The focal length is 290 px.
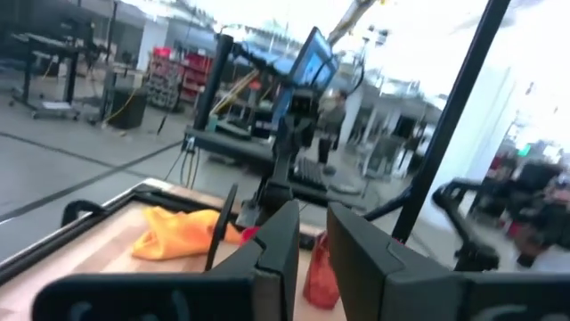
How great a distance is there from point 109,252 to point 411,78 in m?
5.246

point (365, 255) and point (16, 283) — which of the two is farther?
point (16, 283)

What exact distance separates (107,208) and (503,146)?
453.6 centimetres

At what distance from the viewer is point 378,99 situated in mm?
4950

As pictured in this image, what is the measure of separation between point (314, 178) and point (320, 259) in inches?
32.63

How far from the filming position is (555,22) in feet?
11.173

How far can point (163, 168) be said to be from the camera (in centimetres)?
360.9

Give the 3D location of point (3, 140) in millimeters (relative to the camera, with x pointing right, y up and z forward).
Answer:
(-2911, 231, 2924)

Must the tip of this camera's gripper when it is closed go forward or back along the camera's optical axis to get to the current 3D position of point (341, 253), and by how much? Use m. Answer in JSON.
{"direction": "back", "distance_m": 0.024}

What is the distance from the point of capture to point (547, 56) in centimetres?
348.9

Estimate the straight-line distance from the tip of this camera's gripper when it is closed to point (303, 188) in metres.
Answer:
1.118

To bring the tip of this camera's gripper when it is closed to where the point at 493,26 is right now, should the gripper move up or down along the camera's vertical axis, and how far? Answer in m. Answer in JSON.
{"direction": "up", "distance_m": 0.348}

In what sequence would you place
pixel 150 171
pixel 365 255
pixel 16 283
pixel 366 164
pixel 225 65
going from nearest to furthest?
pixel 365 255, pixel 16 283, pixel 225 65, pixel 150 171, pixel 366 164

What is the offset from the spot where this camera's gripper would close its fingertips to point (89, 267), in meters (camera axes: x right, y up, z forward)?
(-0.362, -0.165, 0.397)

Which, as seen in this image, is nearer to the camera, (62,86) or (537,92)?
(537,92)

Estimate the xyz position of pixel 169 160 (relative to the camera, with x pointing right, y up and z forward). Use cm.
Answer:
(-158.8, 2.9, 387.6)

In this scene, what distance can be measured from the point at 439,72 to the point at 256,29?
10.428 feet

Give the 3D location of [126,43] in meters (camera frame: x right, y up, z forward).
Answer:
(-2.797, 2.073, 4.947)

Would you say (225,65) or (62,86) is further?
(62,86)

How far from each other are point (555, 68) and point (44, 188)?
5.575 m

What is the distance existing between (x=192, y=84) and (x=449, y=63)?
4.431 meters

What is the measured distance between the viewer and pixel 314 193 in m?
1.201

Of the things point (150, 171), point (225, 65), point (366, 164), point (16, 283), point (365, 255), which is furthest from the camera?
point (366, 164)

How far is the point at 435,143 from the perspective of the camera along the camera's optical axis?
0.735 metres

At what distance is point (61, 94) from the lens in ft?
14.713

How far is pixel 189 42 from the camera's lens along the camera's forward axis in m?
5.147

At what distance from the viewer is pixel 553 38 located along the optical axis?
343.7cm
